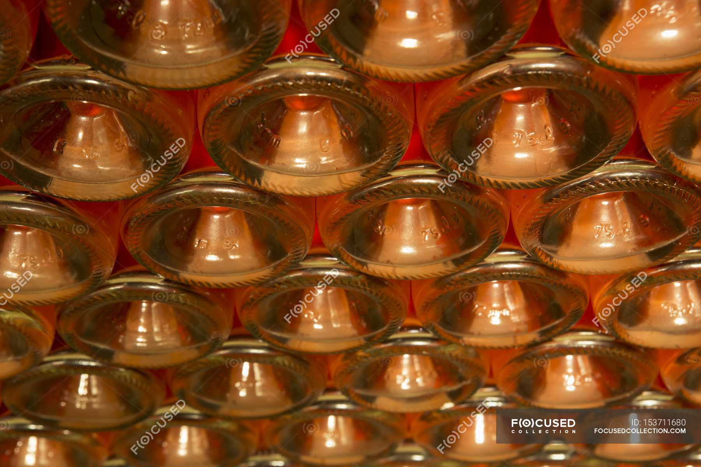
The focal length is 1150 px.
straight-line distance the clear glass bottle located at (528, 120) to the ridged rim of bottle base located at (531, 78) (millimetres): 49
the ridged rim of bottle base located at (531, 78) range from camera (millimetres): 431
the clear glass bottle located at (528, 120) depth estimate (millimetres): 478
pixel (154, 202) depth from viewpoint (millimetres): 487
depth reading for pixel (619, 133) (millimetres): 456
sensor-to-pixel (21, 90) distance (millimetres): 435
